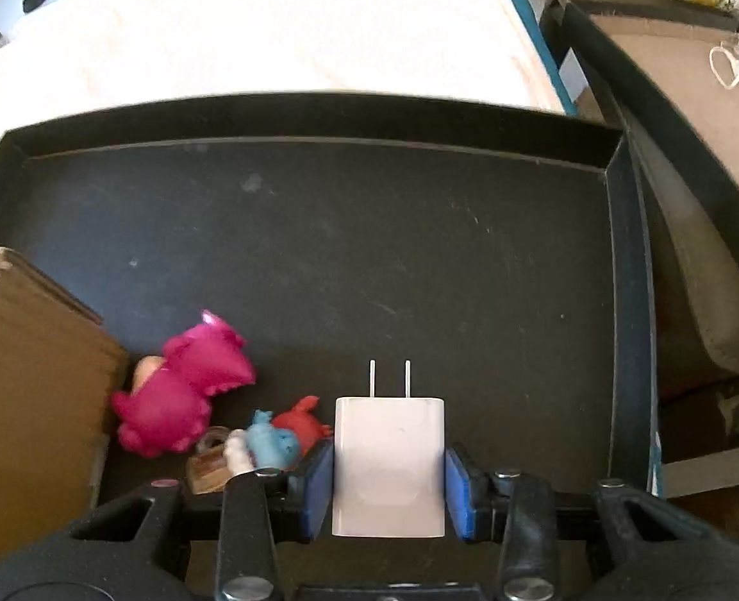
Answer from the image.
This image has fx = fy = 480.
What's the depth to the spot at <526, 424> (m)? 0.188
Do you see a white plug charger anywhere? yes
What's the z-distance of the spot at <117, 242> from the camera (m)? 0.244
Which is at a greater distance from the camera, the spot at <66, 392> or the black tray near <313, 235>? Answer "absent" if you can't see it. black tray near <313, 235>
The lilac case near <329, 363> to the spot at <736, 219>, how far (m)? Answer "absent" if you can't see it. absent
